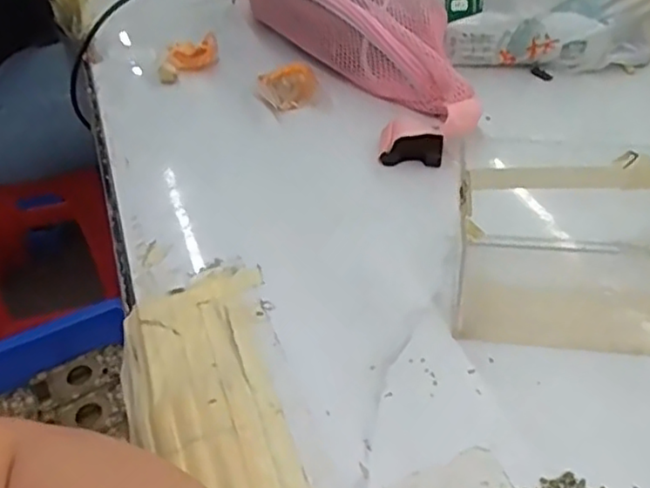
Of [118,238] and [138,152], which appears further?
[138,152]

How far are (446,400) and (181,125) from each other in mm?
320

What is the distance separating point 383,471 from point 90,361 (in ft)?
1.568

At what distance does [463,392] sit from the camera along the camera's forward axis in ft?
1.092

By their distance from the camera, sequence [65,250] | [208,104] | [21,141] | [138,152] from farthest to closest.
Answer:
1. [65,250]
2. [21,141]
3. [208,104]
4. [138,152]

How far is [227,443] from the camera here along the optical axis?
311 millimetres

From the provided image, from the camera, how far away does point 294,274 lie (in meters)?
0.400

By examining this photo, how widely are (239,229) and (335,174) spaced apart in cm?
9.2

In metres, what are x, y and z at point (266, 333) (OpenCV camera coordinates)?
(-0.033, 0.050, 0.367)

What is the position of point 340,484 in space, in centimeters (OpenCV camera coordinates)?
(0.7, 11.0, 30.1)

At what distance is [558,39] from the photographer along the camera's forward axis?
1.737ft

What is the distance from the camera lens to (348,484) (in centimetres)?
30.1

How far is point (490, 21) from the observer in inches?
20.93

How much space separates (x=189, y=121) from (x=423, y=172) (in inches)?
7.89

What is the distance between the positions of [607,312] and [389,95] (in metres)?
0.262

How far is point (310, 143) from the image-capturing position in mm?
509

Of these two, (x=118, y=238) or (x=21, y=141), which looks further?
(x=21, y=141)

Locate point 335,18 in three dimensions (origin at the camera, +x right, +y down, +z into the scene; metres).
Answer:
(0.008, -0.181, 0.528)

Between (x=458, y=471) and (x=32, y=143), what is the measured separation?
81.8cm

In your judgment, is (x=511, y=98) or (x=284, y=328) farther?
(x=511, y=98)

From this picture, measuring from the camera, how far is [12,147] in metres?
0.913

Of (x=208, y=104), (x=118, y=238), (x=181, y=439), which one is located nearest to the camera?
(x=181, y=439)

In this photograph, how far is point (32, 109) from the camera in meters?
0.874
